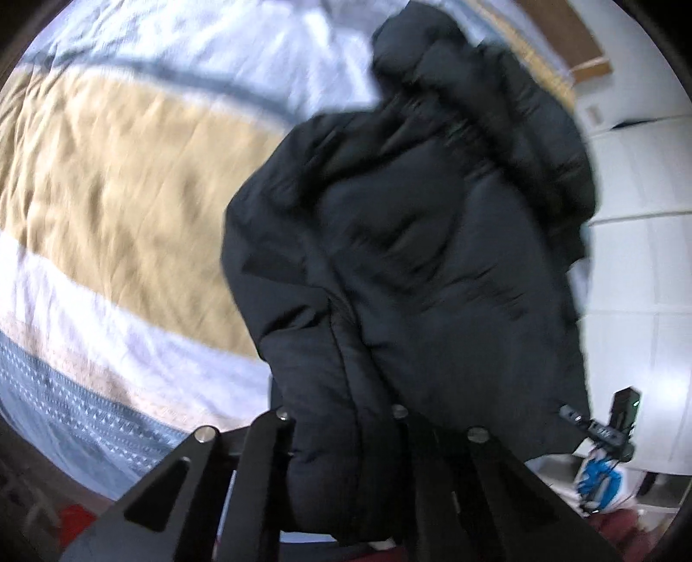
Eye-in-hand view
<question>Which of the spot at [237, 288] and the spot at [347, 160] is at the front, depth-wise?</question>
<answer>The spot at [237, 288].</answer>
<question>Quick one: depth of the spot at [180, 108]?</question>
<answer>Approximately 6.2 in.</answer>
<question>Are the camera and the spot at [334, 142] separated by more than 14 in? (Y/N)</question>
<answer>N.</answer>
<question>camera to the spot at [243, 241] longer than camera to the spot at [376, 175]? (Y/N)</question>
<answer>N.</answer>
<question>How far does the spot at [148, 298] lie from the point of view of this shot?</question>
<answer>Approximately 6.2 in.</answer>
<question>If you measured straight from the spot at [243, 241] to the spot at [376, 175] with a ruler, what would you get?</question>
<answer>Approximately 4.3 in.</answer>
